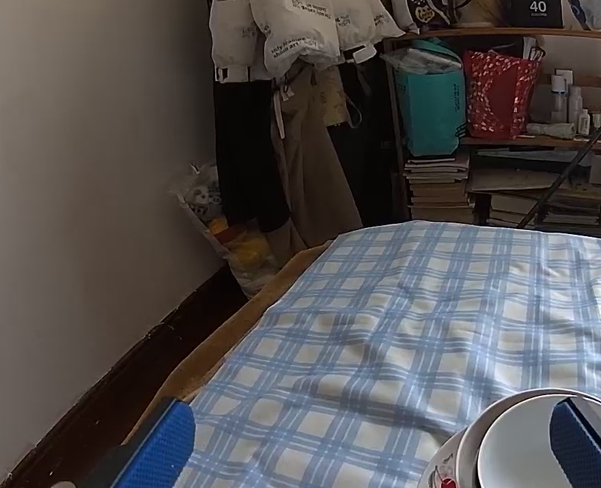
60cm — is the spot at pixel 240,58 closer than that to the camera?
nope

distance camera the bookshelf at pixel 561,142
97.3cm

Report the point-to-point distance between the spot at pixel 385,135 and the bookshelf at pixel 561,142.
52.6cm

